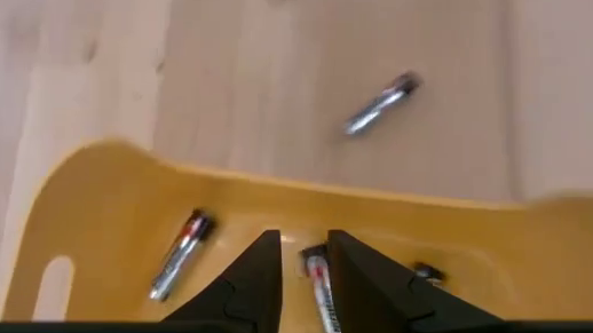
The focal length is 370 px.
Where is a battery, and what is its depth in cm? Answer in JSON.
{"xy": [197, 228], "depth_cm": 20.0}
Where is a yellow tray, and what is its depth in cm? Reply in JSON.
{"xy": [536, 259], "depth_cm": 15.8}
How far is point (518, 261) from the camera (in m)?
0.165
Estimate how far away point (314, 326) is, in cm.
18.3
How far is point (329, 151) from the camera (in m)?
0.201
